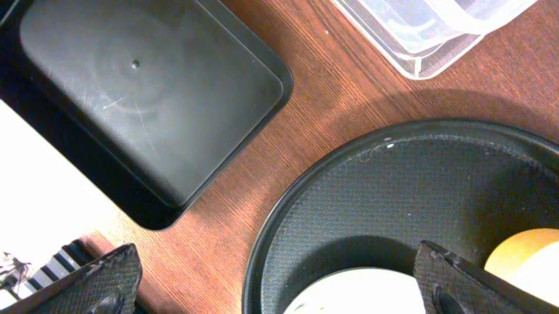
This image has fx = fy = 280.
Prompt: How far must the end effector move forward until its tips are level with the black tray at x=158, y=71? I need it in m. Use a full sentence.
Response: The approach depth from the fingertips to the black tray at x=158, y=71 is about 0.208 m.

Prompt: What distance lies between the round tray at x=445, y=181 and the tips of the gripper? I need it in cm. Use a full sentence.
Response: The separation between the fingertips and the round tray at x=445, y=181 measures 22.9 cm.

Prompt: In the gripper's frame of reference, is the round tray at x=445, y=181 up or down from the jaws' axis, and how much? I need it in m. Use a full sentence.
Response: The up/down offset of the round tray at x=445, y=181 from the tool axis, in the tool frame, is 0.064 m down.

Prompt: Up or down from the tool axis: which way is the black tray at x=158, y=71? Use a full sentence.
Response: In gripper coordinates, pointing straight at the black tray at x=158, y=71 requires the gripper to move up.

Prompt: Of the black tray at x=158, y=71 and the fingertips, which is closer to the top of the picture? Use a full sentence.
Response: The black tray at x=158, y=71 is closer to the top edge than the fingertips.

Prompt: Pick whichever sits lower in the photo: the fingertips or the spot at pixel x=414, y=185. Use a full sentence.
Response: In the photo, the fingertips appear lower than the spot at pixel x=414, y=185.

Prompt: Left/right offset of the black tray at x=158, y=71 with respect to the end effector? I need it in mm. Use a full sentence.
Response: The left/right displacement of the black tray at x=158, y=71 relative to the tool tip is 116 mm left.

